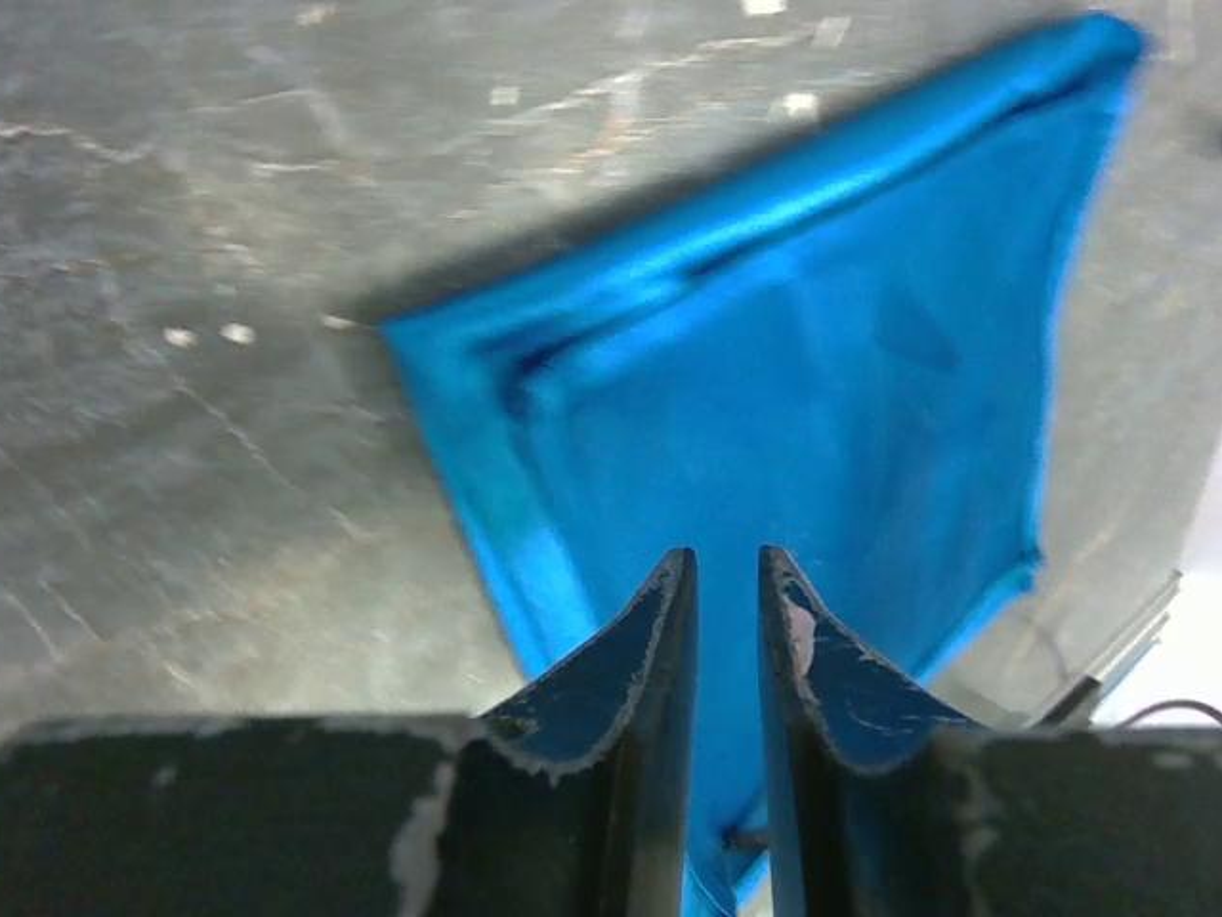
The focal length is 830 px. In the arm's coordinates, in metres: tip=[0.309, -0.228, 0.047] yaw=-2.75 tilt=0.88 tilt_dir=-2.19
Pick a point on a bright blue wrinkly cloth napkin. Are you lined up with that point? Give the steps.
Bright blue wrinkly cloth napkin: at (753, 381)
Where the gripper would land if it went straight down: (603, 498)
Error right in the image ≈ 0.047 m
Error up in the image ≈ 0.013 m
Image right, in the arm's axes = (cos(yaw), sin(yaw)) = (cos(-2.75), sin(-2.75)) = (-0.924, -0.382)
Image up, in the arm's axes = (-sin(yaw), cos(yaw)) = (0.382, -0.924)
Move = error right · image right + error up · image up = 0.047 · (-0.924, -0.382) + 0.013 · (0.382, -0.924) = (-0.038, -0.030) m
New position = tip + move = (0.309, -0.228) + (-0.038, -0.030) = (0.271, -0.258) m
Length of the move = √((-0.038)² + (-0.030)²) = 0.048 m
Lined up (within 0.02 m)? 0.048 ≥ 0.02, so no
